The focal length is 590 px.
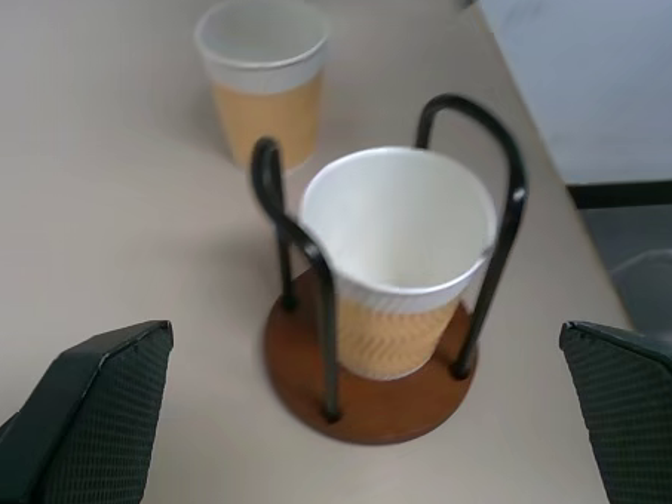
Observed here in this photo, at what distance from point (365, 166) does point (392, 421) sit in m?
0.12

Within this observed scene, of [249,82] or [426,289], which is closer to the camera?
[426,289]

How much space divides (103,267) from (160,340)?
25.0 centimetres

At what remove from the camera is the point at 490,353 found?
11.58 inches

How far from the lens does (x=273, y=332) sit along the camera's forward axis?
29.3cm

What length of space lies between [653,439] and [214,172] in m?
0.32

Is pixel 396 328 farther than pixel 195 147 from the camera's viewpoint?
No

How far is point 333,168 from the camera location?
24.0 centimetres

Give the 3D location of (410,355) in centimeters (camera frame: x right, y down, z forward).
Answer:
(3.2, 4.5, 25.3)

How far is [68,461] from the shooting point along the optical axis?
62 millimetres

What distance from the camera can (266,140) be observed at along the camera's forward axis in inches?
8.27

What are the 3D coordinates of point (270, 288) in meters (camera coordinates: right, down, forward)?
(-0.035, 0.020, 0.316)

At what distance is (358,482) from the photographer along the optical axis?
0.26 meters

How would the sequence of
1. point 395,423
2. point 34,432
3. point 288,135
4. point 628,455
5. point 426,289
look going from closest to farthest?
point 34,432 < point 628,455 < point 426,289 < point 395,423 < point 288,135

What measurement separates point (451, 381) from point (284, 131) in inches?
6.63

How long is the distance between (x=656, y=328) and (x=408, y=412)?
24.7 centimetres

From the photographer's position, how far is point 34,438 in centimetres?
6.1

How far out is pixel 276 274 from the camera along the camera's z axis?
321 mm

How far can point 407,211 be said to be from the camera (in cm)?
26.0

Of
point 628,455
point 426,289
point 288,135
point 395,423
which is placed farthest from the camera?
point 288,135

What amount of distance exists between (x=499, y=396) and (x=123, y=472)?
0.767ft

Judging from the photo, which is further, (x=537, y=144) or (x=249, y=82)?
(x=537, y=144)

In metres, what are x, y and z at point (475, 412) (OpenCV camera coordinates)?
(0.066, 0.077, 0.275)
